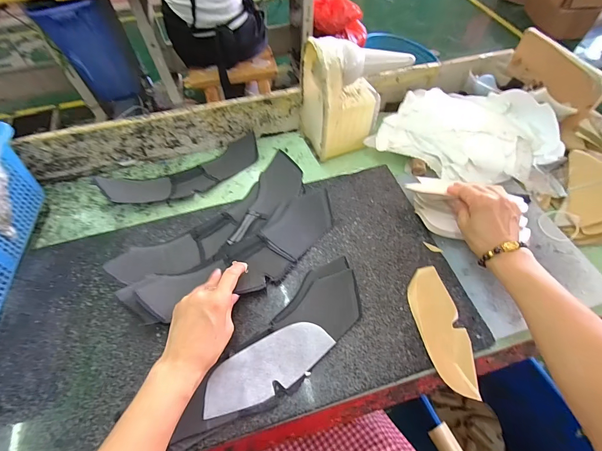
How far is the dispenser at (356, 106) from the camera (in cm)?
56.1
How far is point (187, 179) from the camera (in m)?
0.544
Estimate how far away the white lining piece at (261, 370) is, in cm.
36.3
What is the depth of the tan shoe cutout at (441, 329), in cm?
38.8
